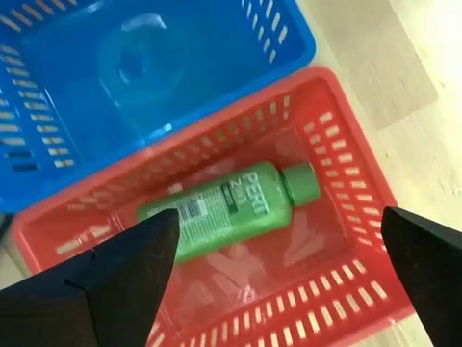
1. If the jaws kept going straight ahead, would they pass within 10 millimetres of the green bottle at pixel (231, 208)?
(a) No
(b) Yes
a
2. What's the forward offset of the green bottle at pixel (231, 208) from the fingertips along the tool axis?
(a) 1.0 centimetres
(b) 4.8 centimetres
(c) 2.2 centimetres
b
